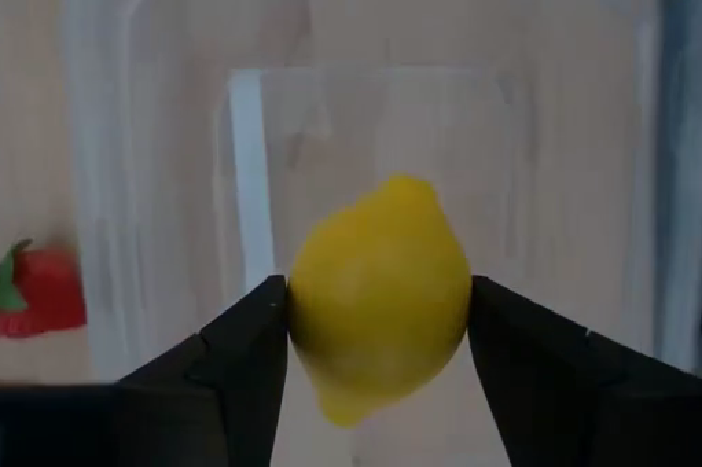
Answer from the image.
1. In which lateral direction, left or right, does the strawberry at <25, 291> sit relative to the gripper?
left
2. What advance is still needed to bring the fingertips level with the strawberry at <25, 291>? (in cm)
3.4 cm
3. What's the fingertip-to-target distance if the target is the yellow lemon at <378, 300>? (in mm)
21 mm
